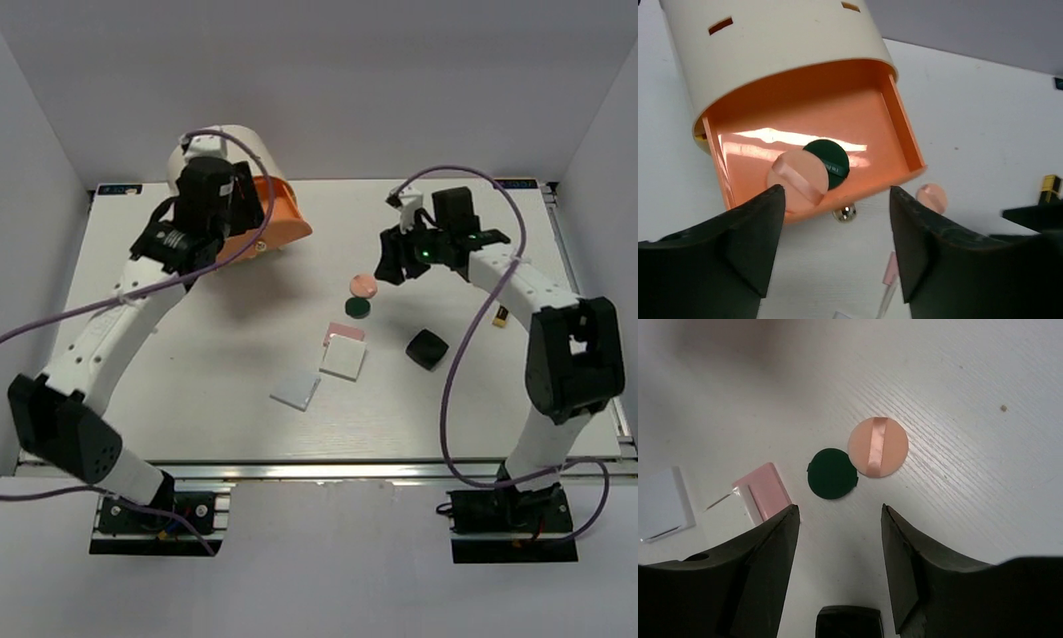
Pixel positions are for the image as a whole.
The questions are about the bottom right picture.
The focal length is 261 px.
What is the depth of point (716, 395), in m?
0.303
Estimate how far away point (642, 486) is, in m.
0.314
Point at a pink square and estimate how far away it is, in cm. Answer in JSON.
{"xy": [764, 490], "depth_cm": 27.9}
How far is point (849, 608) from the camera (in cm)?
26.2
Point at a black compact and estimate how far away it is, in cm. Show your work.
Pixel: (849, 623)
Endpoints: (816, 621), (881, 621)
Size in the image = 881 - 816 = 65 px
Real size ≈ 6.5 cm
Distance from the camera = focal length * real size / size in the image = 261 * 6.5 / 65 = 26.1 cm
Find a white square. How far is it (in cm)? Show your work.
Pixel: (661, 504)
Endpoints: (650, 477), (668, 535)
Size in the image = sqrt((668 - 650)^2 + (535 - 477)^2) = 61 px
Real size ≈ 7.4 cm
Distance from the camera = focal length * real size / size in the image = 261 * 7.4 / 61 = 31.7 cm
